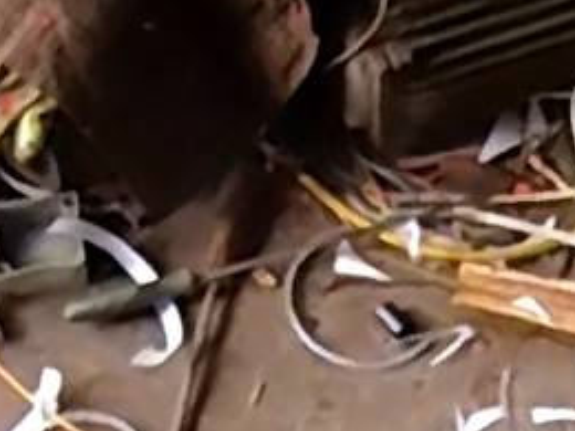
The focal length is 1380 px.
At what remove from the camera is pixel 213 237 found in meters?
1.08

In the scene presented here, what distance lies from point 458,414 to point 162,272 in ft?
0.85

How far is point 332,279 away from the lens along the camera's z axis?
1069mm

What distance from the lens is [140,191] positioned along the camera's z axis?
1083 millimetres

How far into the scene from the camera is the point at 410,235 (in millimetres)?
1060

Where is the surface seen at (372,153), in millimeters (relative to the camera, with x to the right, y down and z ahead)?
(69, -50, 1109)

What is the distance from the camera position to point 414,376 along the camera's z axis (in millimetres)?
1025

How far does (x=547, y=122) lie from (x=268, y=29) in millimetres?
251

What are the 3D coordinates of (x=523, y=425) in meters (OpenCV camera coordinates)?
(0.169, 0.150, 0.991)

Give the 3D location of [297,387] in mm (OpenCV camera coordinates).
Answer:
(8, 127, 1027)

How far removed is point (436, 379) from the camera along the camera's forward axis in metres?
1.02

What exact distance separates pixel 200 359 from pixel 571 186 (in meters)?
0.33

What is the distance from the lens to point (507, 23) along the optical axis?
1038 millimetres

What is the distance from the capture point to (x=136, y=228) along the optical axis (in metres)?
1.11

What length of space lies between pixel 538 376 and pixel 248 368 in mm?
214

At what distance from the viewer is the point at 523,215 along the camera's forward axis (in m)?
1.08
